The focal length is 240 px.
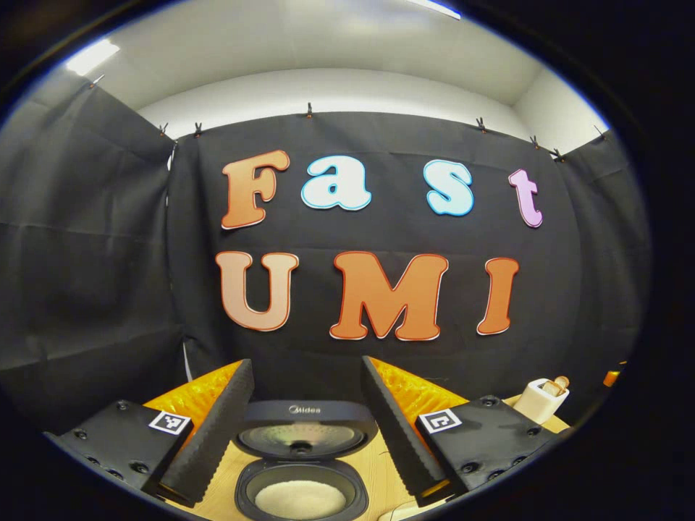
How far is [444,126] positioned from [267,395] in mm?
1428

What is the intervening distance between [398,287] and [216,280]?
0.681 meters

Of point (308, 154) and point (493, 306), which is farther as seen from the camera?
point (308, 154)

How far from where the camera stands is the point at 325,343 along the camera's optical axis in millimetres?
723

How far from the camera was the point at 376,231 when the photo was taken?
734mm

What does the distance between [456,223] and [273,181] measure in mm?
664

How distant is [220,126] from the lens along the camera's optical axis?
0.803 meters

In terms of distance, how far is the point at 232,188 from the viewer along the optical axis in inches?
30.41

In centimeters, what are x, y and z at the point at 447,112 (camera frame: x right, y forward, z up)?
(53.2, 82.2, 79.1)

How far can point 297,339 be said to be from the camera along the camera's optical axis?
0.730 metres

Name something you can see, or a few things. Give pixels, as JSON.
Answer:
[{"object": "pale wood-grain table", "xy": [371, 469]}, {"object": "boxy white toaster", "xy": [539, 399]}]

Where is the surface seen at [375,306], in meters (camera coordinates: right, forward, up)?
(0.091, 0.715, -0.163)

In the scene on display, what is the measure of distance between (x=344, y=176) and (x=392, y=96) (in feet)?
2.011

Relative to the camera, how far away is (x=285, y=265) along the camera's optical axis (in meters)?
0.739

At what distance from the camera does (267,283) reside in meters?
0.747

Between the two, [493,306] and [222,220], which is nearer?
[493,306]

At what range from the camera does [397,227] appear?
2.400ft
